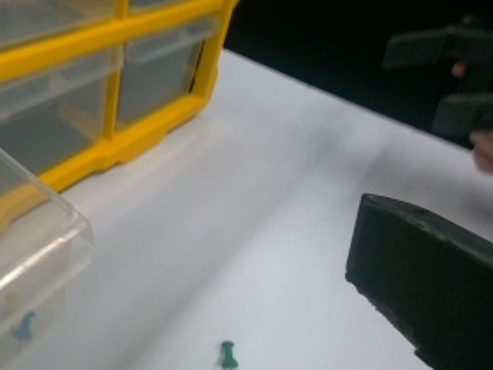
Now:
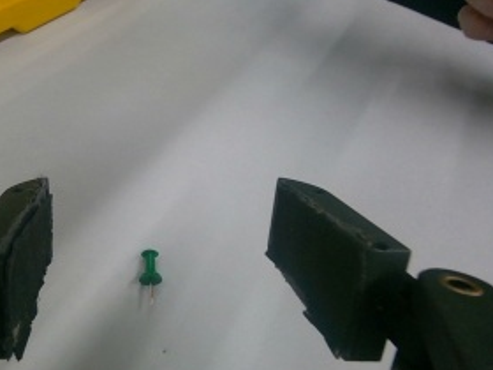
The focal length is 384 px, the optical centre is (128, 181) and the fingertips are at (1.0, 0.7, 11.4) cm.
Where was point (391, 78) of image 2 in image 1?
[422, 198]
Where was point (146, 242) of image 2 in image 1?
[225, 334]
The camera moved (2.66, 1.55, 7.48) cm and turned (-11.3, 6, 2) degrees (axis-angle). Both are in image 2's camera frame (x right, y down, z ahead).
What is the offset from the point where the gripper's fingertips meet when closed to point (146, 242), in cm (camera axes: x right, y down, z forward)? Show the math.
Match in image 1: (225, 334)
Lens distortion: small
Corrected for the turn = (225, 334) rotated by (11.3, -6, -2) degrees = (183, 247)
Disparity in x = 183 − 146 = 37 px
Pixels from centre = 183 − 128 = 55 px
Depth = (focal length × move right − pixels from centre × move ahead) / disparity = (384 × 2.66 − 55 × 7.48) / 37 = (1021.44 − 411.4) / 37 = 610.04 / 37 = 16.5 cm
Right of the camera = (x − centre x) × depth / focal length = (146 − 128) × 16.5 / 384 = 0.8 cm
Down from the camera = (y − centre y) × depth / focal length = (242 − 181) × 16.5 / 384 = 2.6 cm
Offset = (right, down, depth) − fingertips = (0.8, 2.6, 16.5) − (1.0, 0.7, 11.4) = (-0.2, 1.9, 5.1) cm
If I closed now, would that point be between the fingertips? no
